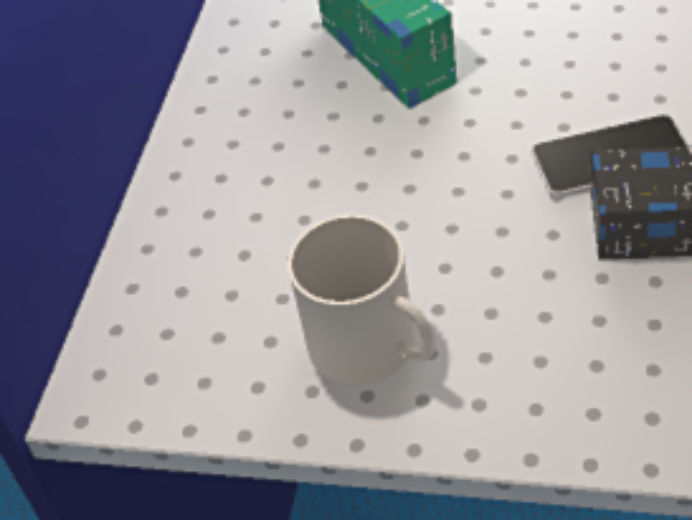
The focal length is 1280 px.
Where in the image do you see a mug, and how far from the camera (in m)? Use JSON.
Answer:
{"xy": [363, 325], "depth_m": 0.999}

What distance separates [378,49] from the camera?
1.247 meters

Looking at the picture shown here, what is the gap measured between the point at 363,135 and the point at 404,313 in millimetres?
272

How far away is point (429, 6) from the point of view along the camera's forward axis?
3.974 ft

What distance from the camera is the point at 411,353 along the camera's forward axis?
3.392 feet

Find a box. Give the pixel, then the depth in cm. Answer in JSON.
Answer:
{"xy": [386, 21], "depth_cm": 120.4}

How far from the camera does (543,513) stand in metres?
1.906

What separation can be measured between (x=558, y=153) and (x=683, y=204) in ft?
0.534

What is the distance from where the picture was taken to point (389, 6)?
121.8 centimetres

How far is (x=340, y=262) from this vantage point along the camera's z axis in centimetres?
107.3

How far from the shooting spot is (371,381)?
1.056 m

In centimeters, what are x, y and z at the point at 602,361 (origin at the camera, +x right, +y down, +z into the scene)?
(21.0, 8.3, 104.2)

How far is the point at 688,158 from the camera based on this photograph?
108.8 cm

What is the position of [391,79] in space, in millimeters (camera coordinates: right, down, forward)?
(45, -178, 1258)
